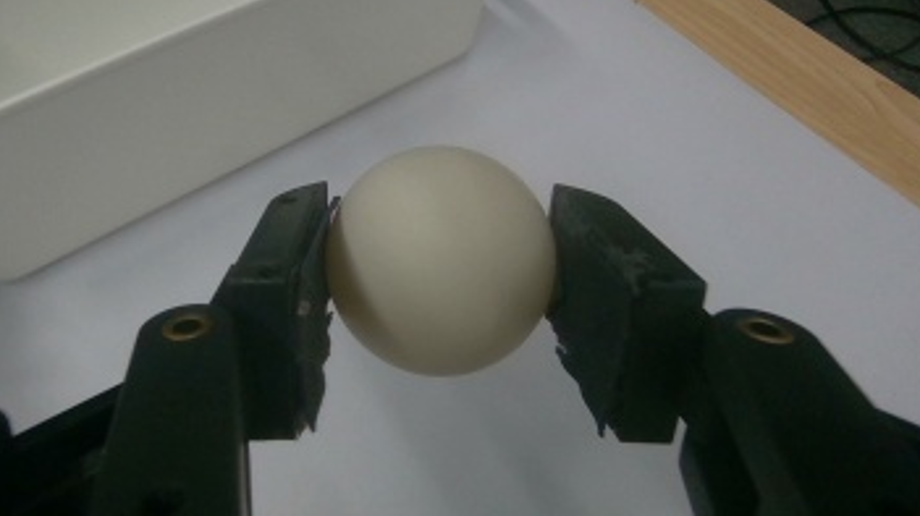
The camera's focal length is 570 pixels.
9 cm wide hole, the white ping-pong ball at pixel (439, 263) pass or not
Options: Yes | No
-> Yes
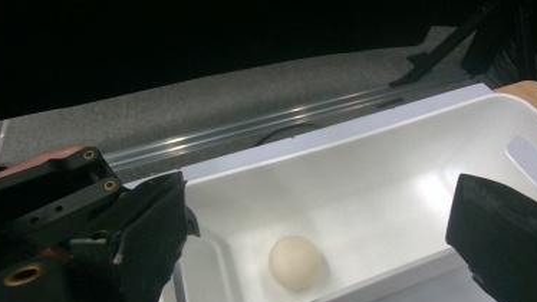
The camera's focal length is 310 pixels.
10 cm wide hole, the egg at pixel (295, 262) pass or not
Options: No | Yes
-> Yes
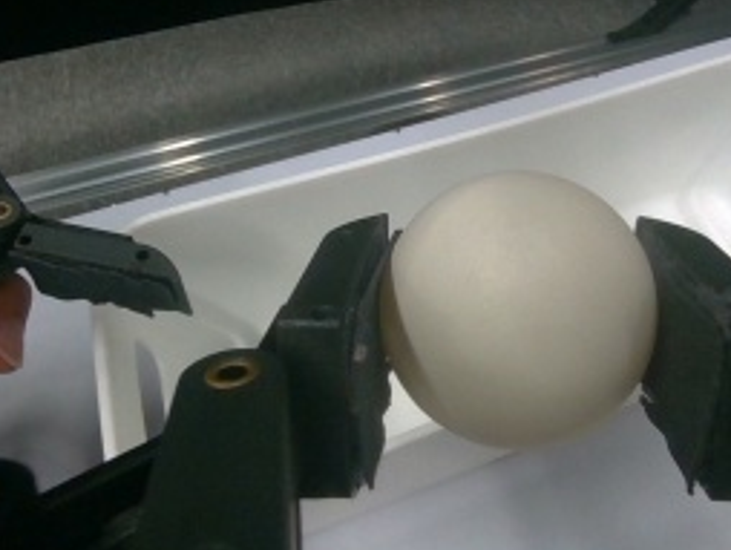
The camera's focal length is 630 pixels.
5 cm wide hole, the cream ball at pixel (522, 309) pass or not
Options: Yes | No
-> Yes
